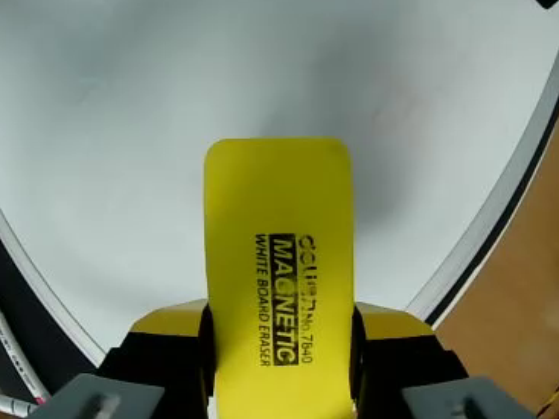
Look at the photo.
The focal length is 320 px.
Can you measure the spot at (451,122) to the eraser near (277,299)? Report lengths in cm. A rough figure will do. approximately 17 centimeters
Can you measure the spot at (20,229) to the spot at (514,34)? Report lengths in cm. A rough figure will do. approximately 43 centimeters
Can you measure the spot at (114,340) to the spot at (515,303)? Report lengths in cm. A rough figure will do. approximately 31 centimeters
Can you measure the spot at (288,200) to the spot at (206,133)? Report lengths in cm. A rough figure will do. approximately 11 centimeters
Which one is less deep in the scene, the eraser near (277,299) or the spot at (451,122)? the eraser near (277,299)
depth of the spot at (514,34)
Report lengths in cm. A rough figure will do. approximately 19 centimeters
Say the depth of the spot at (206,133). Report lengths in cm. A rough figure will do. approximately 19 centimeters
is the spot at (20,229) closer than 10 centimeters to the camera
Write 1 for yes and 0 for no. 0
